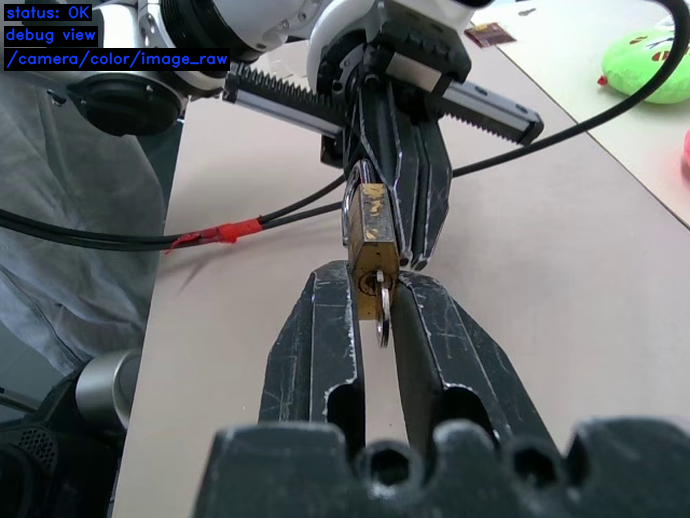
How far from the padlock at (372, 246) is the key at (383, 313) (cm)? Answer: 1.4 cm
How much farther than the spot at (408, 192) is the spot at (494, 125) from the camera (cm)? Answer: 4.6 cm
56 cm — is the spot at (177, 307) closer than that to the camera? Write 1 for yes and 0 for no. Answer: 1
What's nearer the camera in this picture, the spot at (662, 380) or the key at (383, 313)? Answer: the key at (383, 313)
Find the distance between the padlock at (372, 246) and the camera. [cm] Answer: 9.2 cm
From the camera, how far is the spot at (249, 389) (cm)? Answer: 25.5 cm
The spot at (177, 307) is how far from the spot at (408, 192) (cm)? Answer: 23.0 cm
